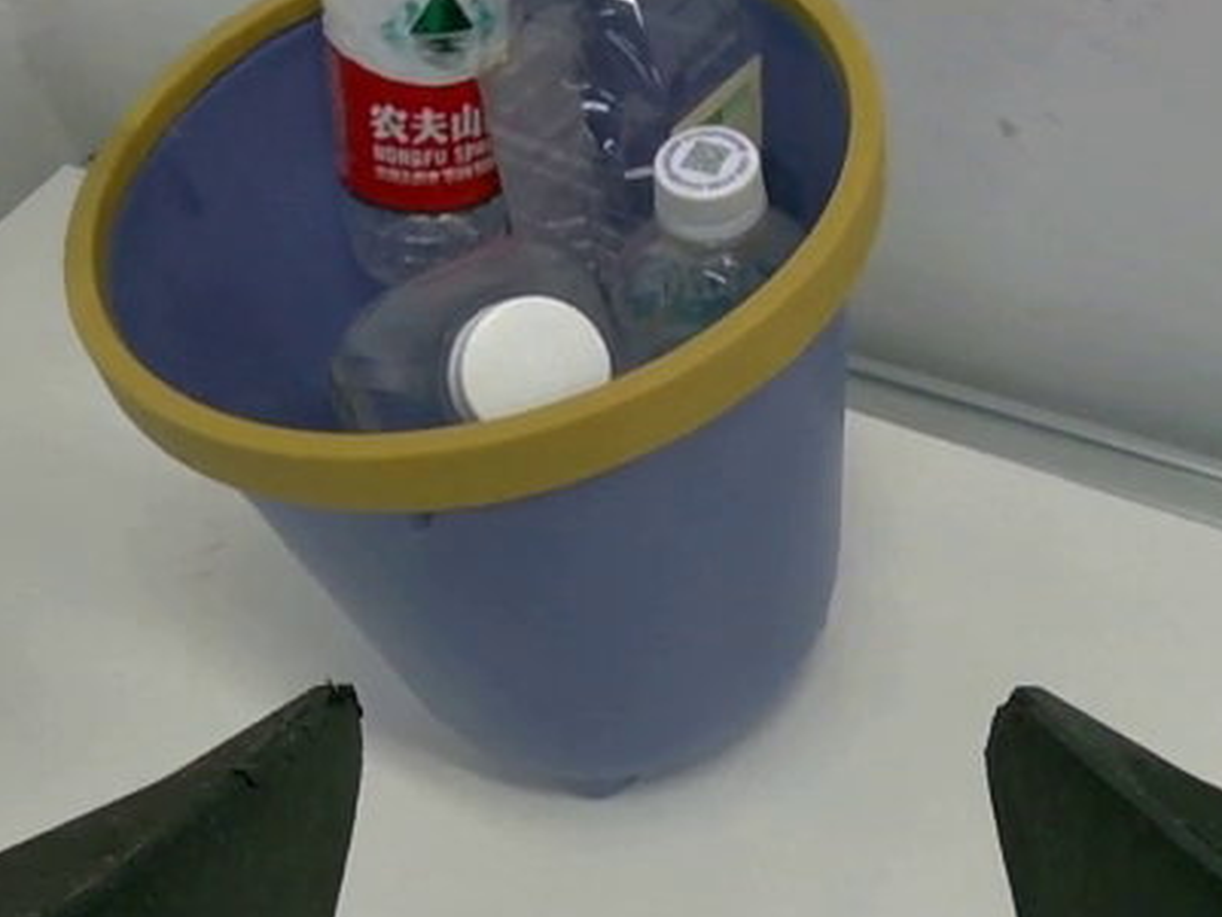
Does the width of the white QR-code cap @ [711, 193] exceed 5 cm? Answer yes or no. no
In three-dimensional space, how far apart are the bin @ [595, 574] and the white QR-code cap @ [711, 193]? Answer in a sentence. The bin @ [595, 574] and the white QR-code cap @ [711, 193] are 11.4 cm apart.
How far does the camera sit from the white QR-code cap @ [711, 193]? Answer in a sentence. From the lens, the white QR-code cap @ [711, 193] is about 32.4 cm away.
